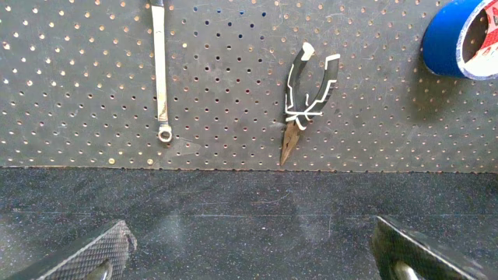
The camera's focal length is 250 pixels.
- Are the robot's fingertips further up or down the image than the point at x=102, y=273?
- Up
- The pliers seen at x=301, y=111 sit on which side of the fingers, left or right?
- Right
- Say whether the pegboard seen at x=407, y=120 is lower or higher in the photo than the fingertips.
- Higher
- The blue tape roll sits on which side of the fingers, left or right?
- Right
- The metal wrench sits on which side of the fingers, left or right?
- Left
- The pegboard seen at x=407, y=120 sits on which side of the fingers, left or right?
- Right
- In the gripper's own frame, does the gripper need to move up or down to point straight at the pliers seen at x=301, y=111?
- Down
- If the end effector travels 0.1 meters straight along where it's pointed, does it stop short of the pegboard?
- Yes
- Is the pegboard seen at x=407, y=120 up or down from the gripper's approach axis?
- Down
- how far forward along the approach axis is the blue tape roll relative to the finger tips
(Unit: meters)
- About 0.252 meters
